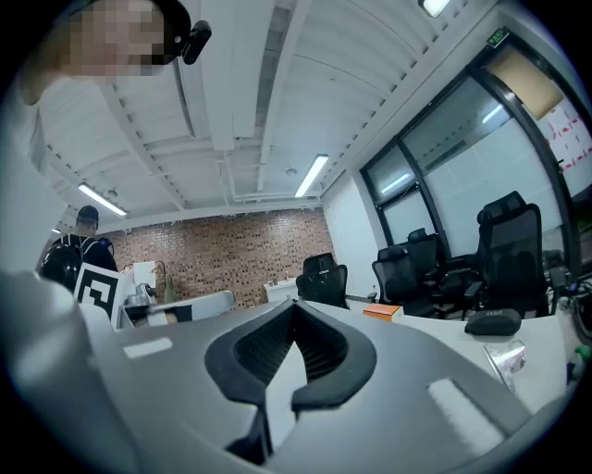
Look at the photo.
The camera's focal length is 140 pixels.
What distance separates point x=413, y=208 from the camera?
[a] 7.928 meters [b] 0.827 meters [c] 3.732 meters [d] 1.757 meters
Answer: d
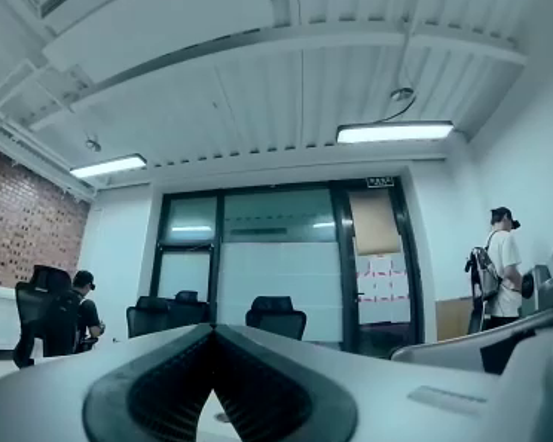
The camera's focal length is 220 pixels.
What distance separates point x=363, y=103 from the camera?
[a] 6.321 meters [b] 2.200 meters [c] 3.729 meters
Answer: b
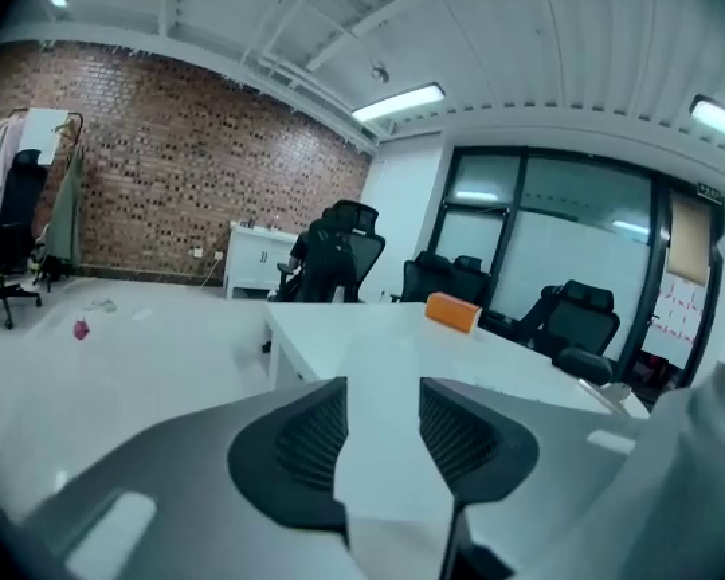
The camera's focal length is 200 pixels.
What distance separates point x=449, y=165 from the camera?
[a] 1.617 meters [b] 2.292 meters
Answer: b
